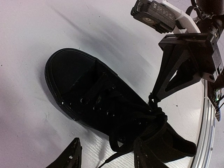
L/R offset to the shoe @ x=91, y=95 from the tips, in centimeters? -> Roughly 2.0 centimeters to the left.
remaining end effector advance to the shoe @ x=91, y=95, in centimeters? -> 4.8 centimeters along the approach axis.
